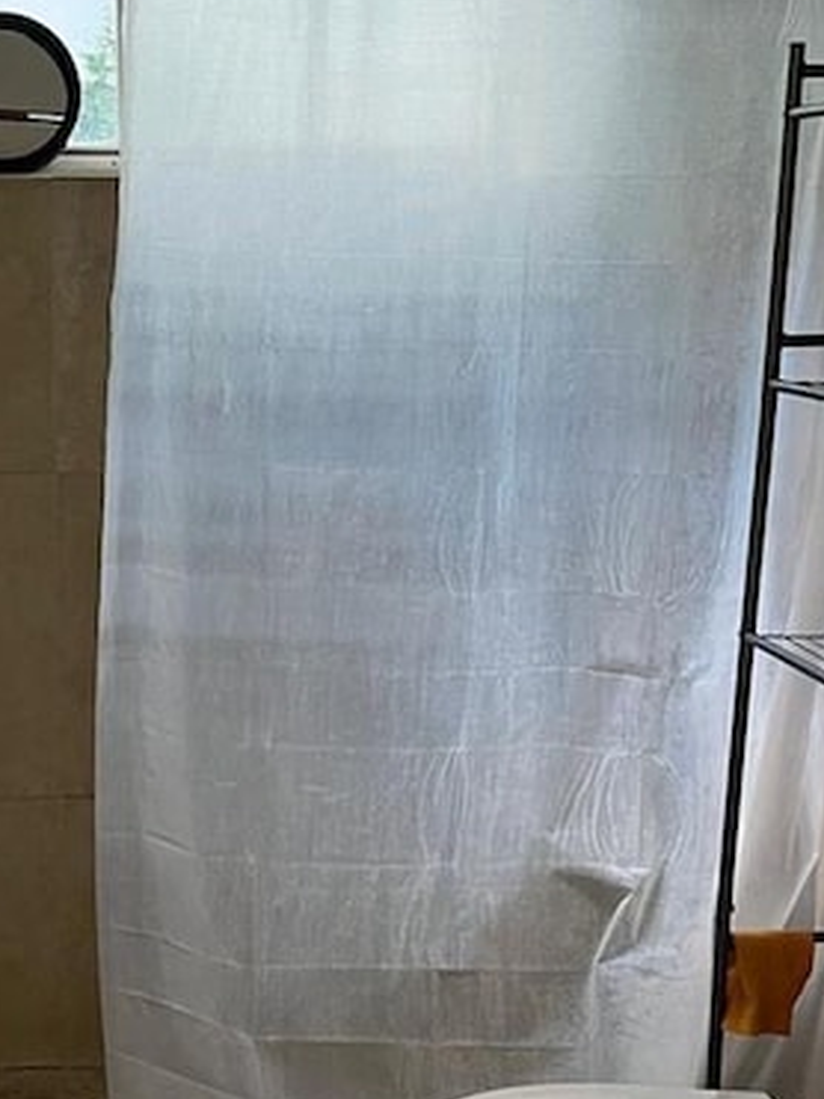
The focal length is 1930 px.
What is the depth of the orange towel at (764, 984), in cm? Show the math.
Edges: (769, 930), (769, 1039)
Actual size ≈ 12.2 cm
Apparent size = 1039 − 930 = 109 px
Depth = focal length × actual size ÷ apparent size = 1930 × 12.2 ÷ 109 = 216.0 cm
